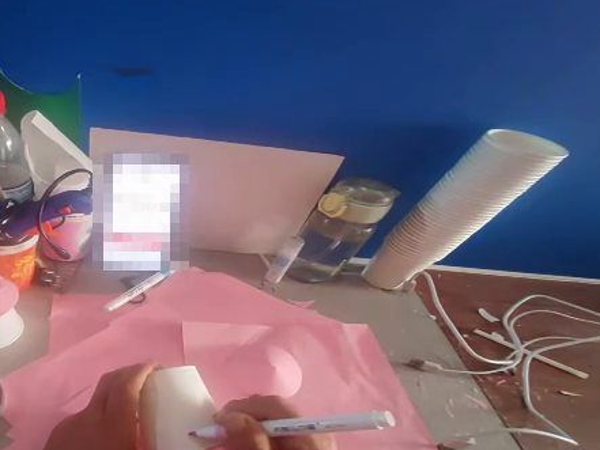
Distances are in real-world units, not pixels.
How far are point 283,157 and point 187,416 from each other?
1.351ft

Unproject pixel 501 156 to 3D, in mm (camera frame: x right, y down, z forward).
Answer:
(164, -73, 483)

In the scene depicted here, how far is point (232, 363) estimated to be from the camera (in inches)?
15.37

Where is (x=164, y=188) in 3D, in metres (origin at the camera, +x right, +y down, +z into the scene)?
(-0.147, -0.055, 0.472)

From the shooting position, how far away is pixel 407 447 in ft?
1.255

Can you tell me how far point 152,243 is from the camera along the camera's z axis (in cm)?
45.8

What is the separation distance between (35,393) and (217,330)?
194 mm

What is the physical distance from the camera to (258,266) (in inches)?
22.57

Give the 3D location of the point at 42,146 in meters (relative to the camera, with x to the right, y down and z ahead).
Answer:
(-0.246, -0.108, 0.396)

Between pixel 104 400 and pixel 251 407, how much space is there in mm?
104

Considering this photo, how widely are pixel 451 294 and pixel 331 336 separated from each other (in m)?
0.230

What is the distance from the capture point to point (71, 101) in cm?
38.4

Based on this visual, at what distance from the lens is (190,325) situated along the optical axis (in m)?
0.416

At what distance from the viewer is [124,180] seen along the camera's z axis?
44.6cm

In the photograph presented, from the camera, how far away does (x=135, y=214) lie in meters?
0.449

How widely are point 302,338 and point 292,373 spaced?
5.9 cm

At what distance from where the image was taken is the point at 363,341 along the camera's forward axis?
19.12 inches
